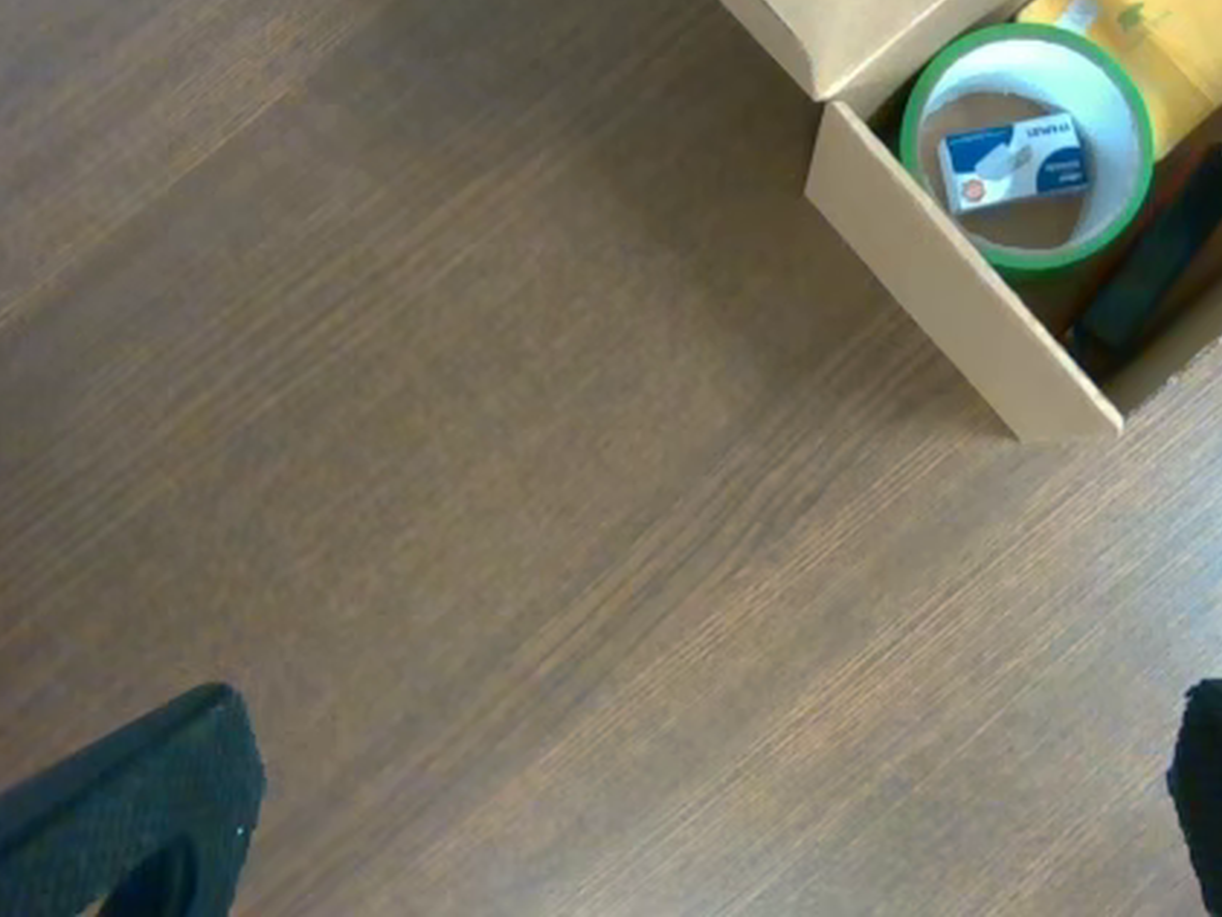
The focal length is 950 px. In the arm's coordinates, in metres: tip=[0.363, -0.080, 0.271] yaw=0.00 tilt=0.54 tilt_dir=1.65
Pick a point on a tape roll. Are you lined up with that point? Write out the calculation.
Tape roll: pixel (1031, 62)
Spot straight below the gripper: (757, 542)
Offset right in the image ≈ 0.102 m
Offset up in the image ≈ 0.181 m
Image right, in the arm's axes = (cos(yaw), sin(yaw)) = (cos(0.00), sin(0.00)) = (1.000, 0.000)
Image up, in the arm's axes = (-sin(yaw), cos(yaw)) = (0.000, 1.000)
Move = offset right × image right + offset up × image up = 0.102 × (1.000, 0.000) + 0.181 × (0.000, 1.000) = (0.102, 0.181) m
New position = tip + move = (0.363, -0.080) + (0.102, 0.181) = (0.465, 0.101) m
Distance to move = √(0.102² + 0.181²) = 0.208 m
Lined up (within 0.02 m)? 0.208 ≥ 0.02, so no
